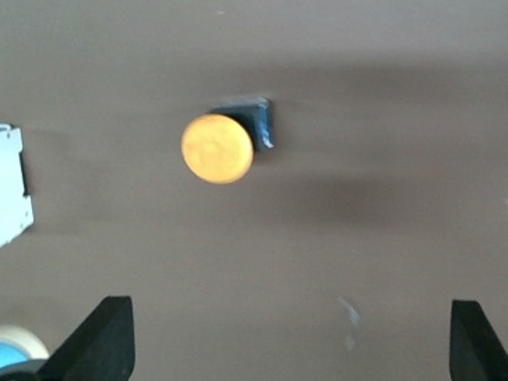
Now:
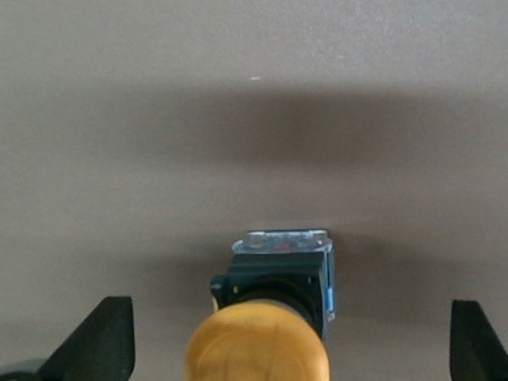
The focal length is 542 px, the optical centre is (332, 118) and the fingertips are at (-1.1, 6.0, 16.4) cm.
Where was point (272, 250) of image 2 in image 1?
[233, 105]
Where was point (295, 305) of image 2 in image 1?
[238, 123]
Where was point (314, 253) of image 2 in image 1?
[254, 106]
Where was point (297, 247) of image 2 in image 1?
[246, 104]
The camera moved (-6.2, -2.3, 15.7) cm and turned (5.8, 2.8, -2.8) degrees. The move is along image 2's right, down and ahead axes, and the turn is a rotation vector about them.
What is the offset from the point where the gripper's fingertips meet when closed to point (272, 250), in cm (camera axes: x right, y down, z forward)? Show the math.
Same point in image 1: (233, 105)
Lens distortion: small
Without the rotation = (233, 105) rotated by (-5.8, -2.8, 2.8) degrees = (205, 155)
Shift in y = 155 - 250 = -95 px
Pixels from centre = 155 - 118 = 37 px
Depth = (focal length × move down - pixels from centre × move ahead) / shift = (542 × (-2.3) - 37 × 15.7) / (-95) = (-1246.6 - 580.9) / (-95) = -1827.5 / (-95) = 19.2 cm
Right of the camera = (x - centre x) × depth / focal length = (272 - 332) × 19.2 / 542 = -2.1 cm
Down from the camera = (y - centre y) × depth / focal length = (250 - 118) × 19.2 / 542 = 4.7 cm
From the fingertips = (right, down, depth) - fingertips = (-2.1, 4.7, 19.2) - (-1.1, 6.0, 16.4) = (-1.0, -1.3, 2.8) cm
Between the fingers? no
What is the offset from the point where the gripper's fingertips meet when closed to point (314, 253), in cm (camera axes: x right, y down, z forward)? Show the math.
Same point in image 1: (254, 106)
Lens distortion: small
Without the rotation = (254, 106) rotated by (-5.8, -2.8, 2.8) degrees = (226, 157)
Shift in y = 157 - 253 = -96 px
Pixels from centre = 157 - 118 = 39 px
Depth = (focal length × move down - pixels from centre × move ahead) / shift = (542 × (-2.3) - 39 × 15.7) / (-96) = (-1246.6 - 612.3) / (-96) = -1858.9 / (-96) = 19.4 cm
Right of the camera = (x - centre x) × depth / focal length = (314 - 332) × 19.4 / 542 = -0.6 cm
Down from the camera = (y - centre y) × depth / focal length = (253 - 118) × 19.4 / 542 = 4.8 cm
From the fingertips = (right, down, depth) - fingertips = (-0.6, 4.8, 19.4) - (-1.1, 6.0, 16.4) = (0.5, -1.2, 3.0) cm
Between the fingers? no
